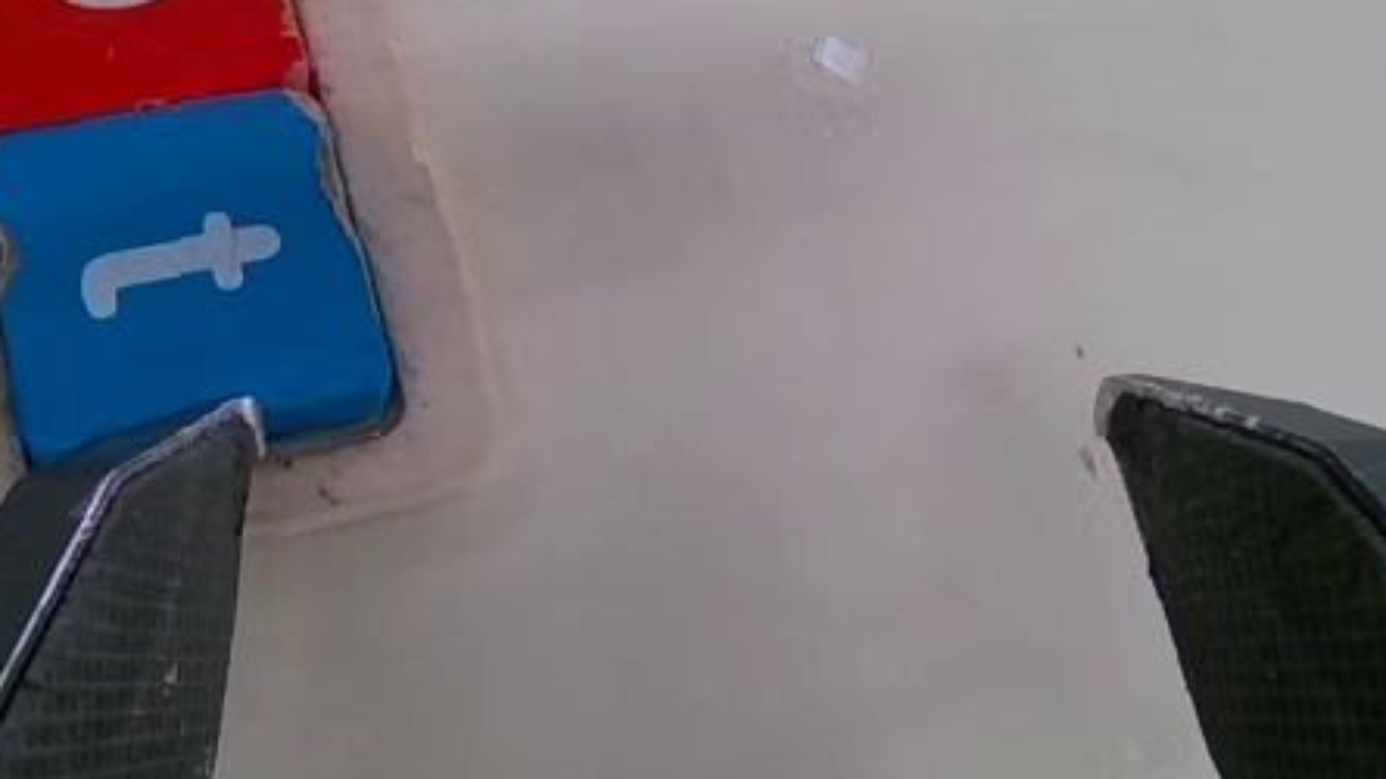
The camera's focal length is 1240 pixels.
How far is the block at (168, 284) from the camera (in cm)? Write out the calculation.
Real span ~ 3.1 cm
Edge pixels: (1, 311), (361, 253)
Span in pixels = sqrt((361 - 1)**2 + (311 - 253)**2) = 365 px
Depth = focal length * real span / span in pixels = 1240 * 3.1 / 365 = 10.5 cm
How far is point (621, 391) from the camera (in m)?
0.118
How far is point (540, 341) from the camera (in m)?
0.118
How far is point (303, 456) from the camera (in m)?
0.107
